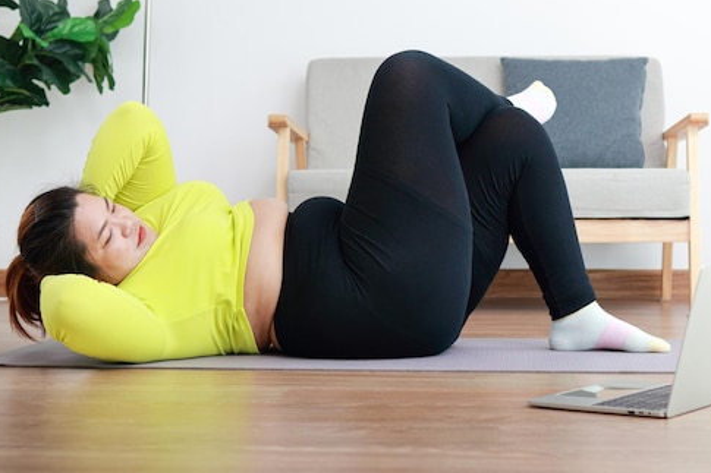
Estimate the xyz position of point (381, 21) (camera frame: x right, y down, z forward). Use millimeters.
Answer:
(104, -847, 4234)

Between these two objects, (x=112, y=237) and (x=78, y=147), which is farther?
(x=78, y=147)

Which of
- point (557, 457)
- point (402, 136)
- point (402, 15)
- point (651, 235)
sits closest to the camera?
point (557, 457)

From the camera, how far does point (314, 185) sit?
3.51m

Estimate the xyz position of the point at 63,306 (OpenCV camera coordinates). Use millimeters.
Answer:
(-492, 118, 1847)

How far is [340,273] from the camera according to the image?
1954 millimetres

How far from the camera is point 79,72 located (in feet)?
12.8

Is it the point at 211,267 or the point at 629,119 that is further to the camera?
the point at 629,119

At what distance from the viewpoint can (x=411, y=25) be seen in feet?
13.9

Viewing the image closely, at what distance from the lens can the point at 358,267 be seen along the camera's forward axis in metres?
1.94

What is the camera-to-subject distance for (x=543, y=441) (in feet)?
4.23

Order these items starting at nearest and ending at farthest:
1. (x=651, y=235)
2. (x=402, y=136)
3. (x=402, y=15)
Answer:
(x=402, y=136) → (x=651, y=235) → (x=402, y=15)

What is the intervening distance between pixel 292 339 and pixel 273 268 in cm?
17

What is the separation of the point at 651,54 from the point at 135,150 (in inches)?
103

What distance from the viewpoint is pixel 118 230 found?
6.47 ft

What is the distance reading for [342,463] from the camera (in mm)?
1183

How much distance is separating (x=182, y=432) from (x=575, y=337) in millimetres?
1009

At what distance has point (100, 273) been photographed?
6.47 ft

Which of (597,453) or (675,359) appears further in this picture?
(675,359)

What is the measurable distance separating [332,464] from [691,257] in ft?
8.58

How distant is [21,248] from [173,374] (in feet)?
1.19

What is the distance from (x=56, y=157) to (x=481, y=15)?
5.83ft

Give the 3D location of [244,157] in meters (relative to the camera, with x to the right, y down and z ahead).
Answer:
(-0.44, -0.31, 4.28)
